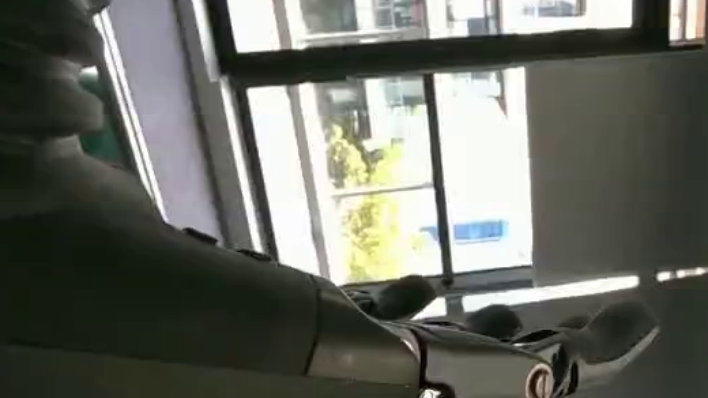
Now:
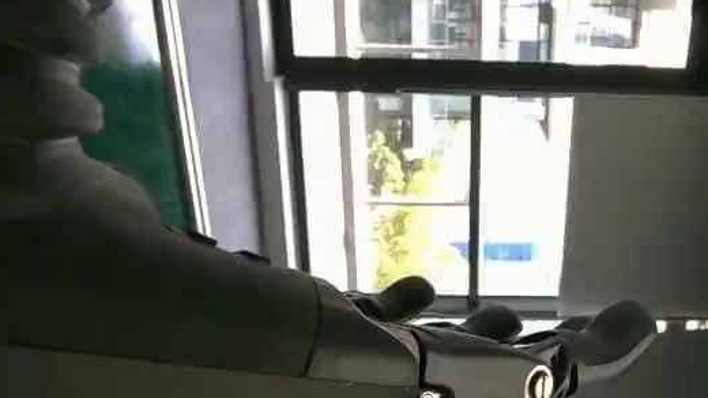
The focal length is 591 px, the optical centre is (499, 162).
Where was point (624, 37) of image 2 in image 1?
[570, 4]
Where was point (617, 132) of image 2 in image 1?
[572, 98]
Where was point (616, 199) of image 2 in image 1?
[577, 164]
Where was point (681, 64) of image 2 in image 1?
[627, 23]
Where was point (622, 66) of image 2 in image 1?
[572, 31]
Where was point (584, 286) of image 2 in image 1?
[557, 257]
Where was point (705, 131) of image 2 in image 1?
[657, 88]
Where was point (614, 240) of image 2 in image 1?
[580, 204]
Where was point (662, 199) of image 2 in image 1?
[622, 159]
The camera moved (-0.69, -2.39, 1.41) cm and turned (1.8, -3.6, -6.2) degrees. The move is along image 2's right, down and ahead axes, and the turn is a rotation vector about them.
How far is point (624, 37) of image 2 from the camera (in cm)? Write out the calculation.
Same point in image 1: (570, 4)
Lens distortion: small
Corrected for the turn = (570, 4) rotated by (-1.8, 3.6, 6.2) degrees = (623, 33)
Disparity in y = 33 - 37 = -4 px, too small to triangulate
Depth by eye ≈ 266.2 cm
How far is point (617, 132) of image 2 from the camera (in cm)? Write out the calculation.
Same point in image 1: (572, 98)
Lens distortion: small
Corrected for the turn = (572, 98) rotated by (-1.8, 3.6, 6.2) degrees = (615, 126)
Disparity in y = 126 - 132 = -6 px, too small to triangulate
Depth by eye ≈ 270.2 cm
